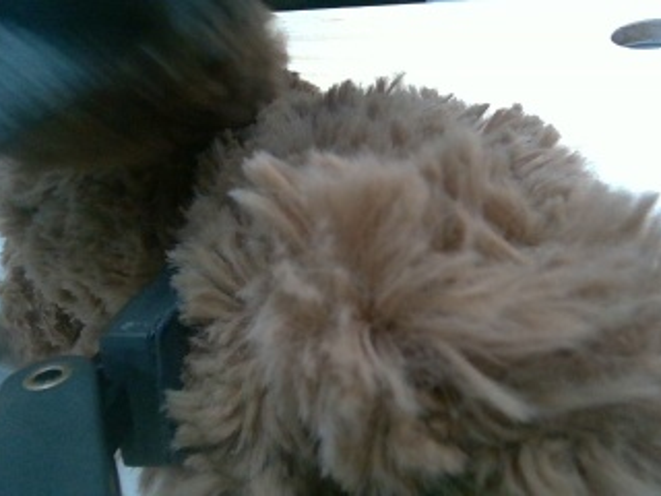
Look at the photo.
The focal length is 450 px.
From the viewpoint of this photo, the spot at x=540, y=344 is 2 inches away.
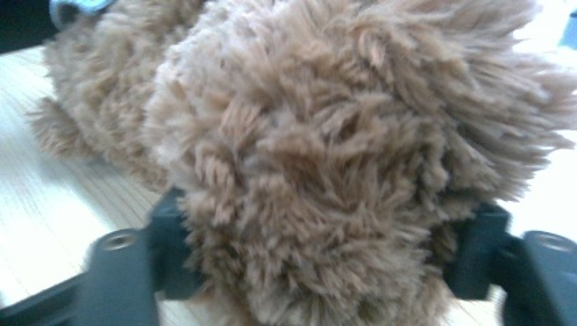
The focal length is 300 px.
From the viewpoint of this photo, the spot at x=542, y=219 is 6 inches away.
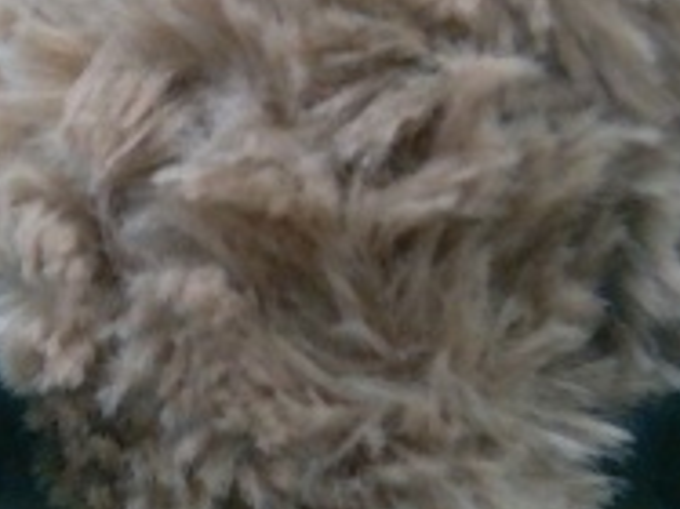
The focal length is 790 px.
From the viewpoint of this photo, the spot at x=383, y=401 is 3 inches away.
